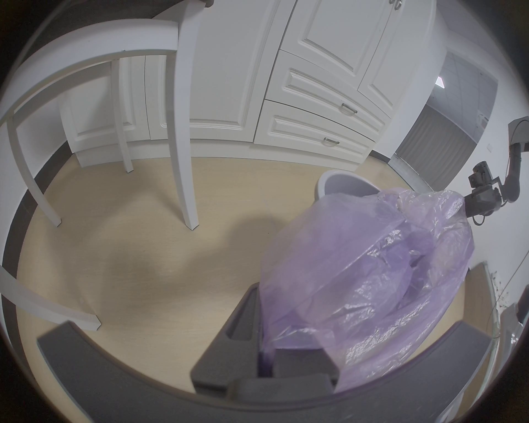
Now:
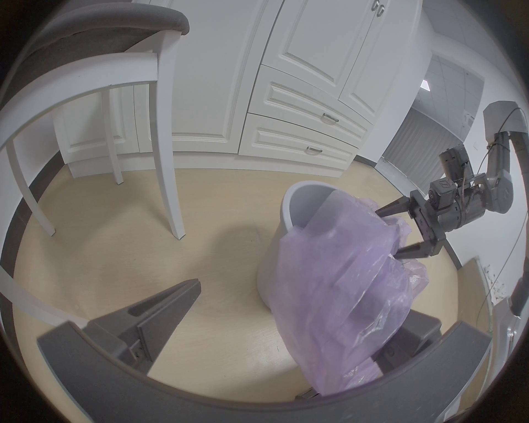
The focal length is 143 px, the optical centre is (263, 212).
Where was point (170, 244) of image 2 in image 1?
[182, 235]
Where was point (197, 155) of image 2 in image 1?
[211, 143]
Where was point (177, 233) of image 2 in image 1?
[191, 223]
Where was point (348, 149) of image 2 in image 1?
[365, 142]
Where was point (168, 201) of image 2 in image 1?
[182, 188]
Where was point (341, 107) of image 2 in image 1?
[360, 98]
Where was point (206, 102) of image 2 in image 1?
[221, 87]
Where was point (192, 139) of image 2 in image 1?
[205, 126]
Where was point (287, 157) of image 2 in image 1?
[303, 147]
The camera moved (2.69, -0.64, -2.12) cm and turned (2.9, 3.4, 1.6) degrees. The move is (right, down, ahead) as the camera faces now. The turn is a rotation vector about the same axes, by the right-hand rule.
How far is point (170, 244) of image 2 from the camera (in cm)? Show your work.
Same point in image 1: (182, 235)
Lens distortion: too large to triangulate
Depth ≈ 32.7 cm
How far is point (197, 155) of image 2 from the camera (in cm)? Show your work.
Same point in image 1: (211, 143)
Lens distortion: too large to triangulate
Depth ≈ 53.7 cm
